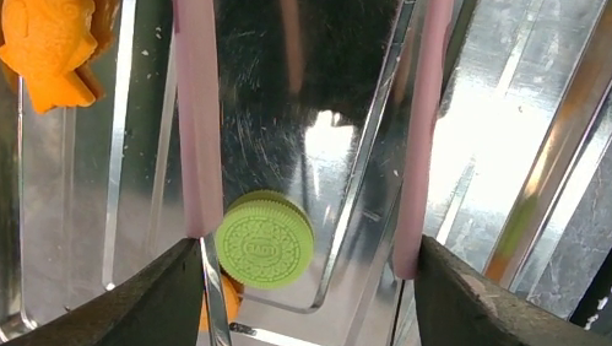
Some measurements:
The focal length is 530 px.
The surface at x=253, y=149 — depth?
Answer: 23.1 cm
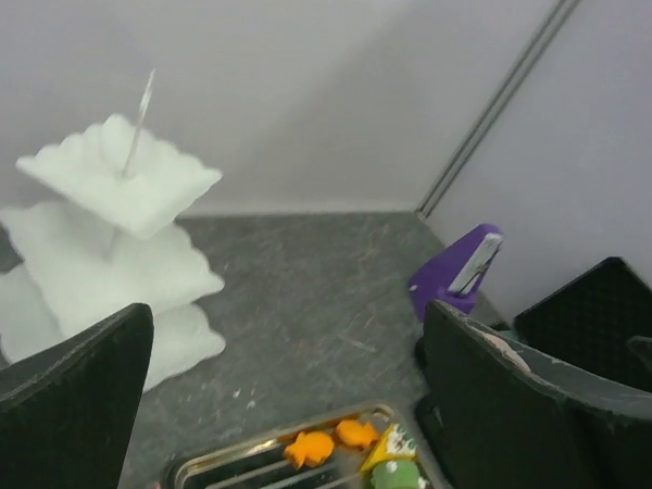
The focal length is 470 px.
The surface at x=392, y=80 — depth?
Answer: 86.2 cm
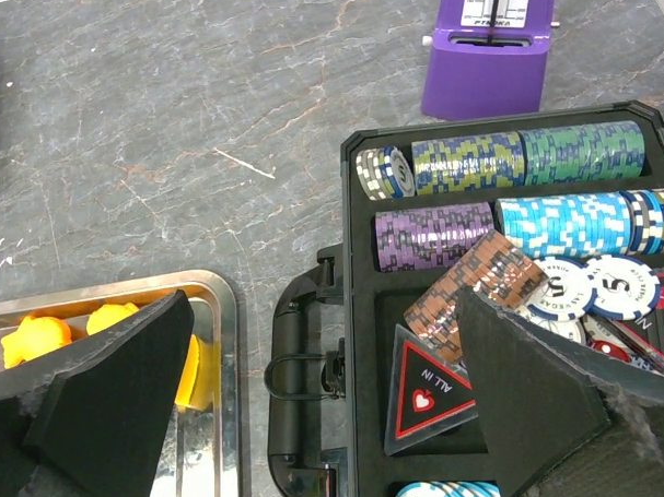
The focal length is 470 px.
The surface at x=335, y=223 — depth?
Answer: 36.5 cm
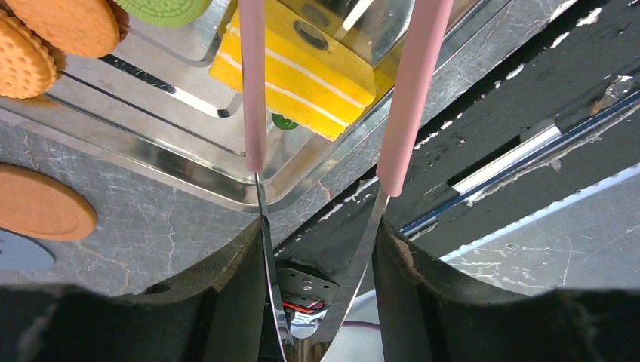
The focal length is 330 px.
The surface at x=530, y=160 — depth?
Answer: 20.0 cm
